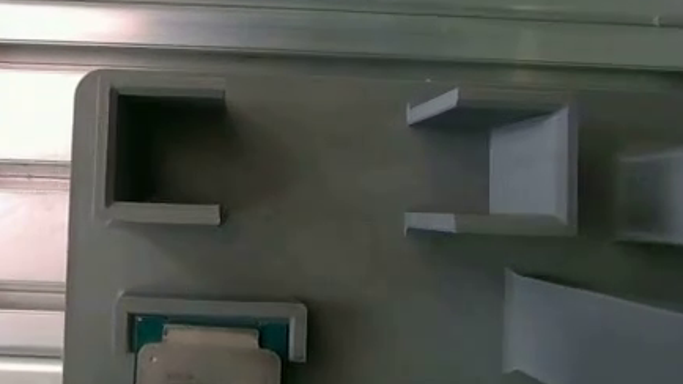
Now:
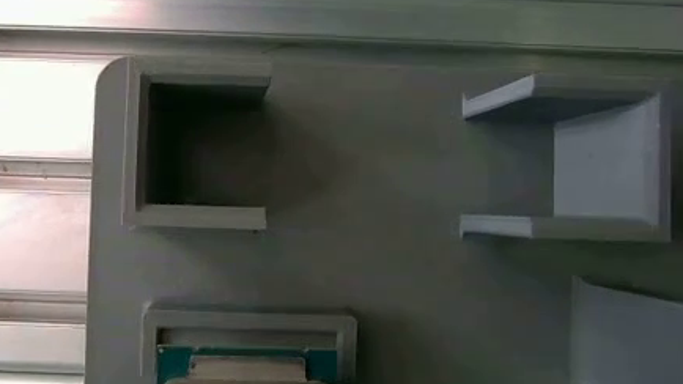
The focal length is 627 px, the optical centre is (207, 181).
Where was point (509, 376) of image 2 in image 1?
[448, 359]
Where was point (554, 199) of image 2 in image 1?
[490, 198]
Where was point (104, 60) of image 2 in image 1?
[83, 71]
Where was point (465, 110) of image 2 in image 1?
[408, 118]
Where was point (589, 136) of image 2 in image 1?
[516, 142]
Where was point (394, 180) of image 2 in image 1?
[344, 181]
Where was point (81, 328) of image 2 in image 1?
[60, 314]
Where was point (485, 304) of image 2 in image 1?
[427, 293]
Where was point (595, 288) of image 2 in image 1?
[524, 279]
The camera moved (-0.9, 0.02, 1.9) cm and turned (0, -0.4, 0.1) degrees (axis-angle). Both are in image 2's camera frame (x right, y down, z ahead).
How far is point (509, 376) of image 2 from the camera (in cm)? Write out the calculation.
Same point in image 1: (448, 359)
Lens distortion: small
Corrected for the turn = (448, 359) rotated by (0, 0.4, -0.1) degrees = (453, 359)
Shift in x = 453 - 509 = -56 px
Pixels from centre = 453 - 207 = 246 px
Depth = (focal length · move right - pixels from centre · move ahead) / shift = (627 · (-0.9) - 246 · 1.9) / (-56) = (-564.3 - 467.4) / (-56) = -1031.7 / (-56) = 18.4 cm
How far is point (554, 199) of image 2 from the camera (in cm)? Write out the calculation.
Same point in image 1: (490, 198)
Lens distortion: small
Corrected for the turn = (490, 198) rotated by (0, 0.4, -0.1) degrees = (495, 198)
Shift in x = 495 - 554 = -59 px
Pixels from centre = 495 - 207 = 288 px
Depth = (focal length · move right - pixels from centre · move ahead) / shift = (627 · (-0.9) - 288 · 1.9) / (-59) = (-564.3 - 547.2) / (-59) = -1111.5 / (-59) = 18.8 cm
